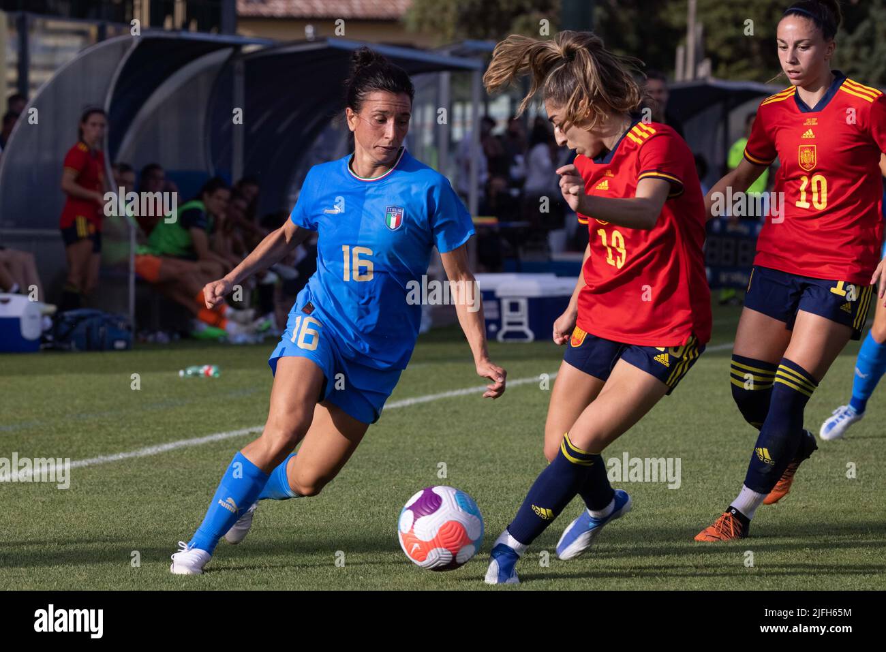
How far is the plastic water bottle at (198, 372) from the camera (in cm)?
1134.4
